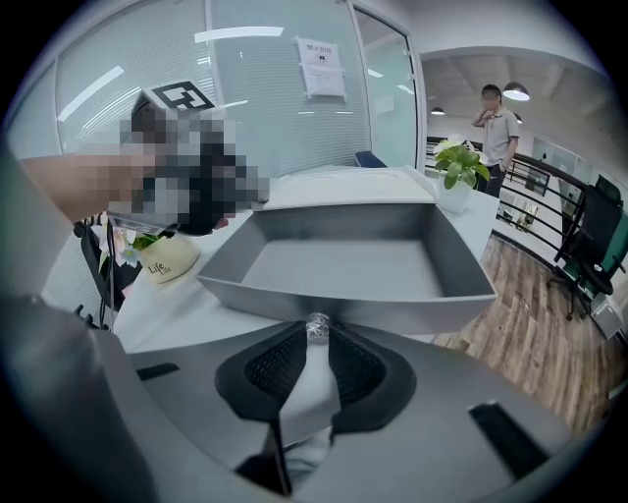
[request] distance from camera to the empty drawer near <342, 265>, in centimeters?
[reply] roughly 17.8 centimetres
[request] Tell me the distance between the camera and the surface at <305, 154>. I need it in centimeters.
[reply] roughly 91.1 centimetres
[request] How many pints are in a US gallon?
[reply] 8 pints
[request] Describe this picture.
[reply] A fisheye view from a gripper shows its dark jaws in front of an empty grey tray on a white table, with potted plants, a blurred-out hand-held device, and a person standing in the office behind.
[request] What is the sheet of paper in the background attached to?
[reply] The glass wall
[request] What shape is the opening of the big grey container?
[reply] Roughly rectangular
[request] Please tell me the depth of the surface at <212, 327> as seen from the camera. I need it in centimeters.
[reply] roughly 13.8 centimetres
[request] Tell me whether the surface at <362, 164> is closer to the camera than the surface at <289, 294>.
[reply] no
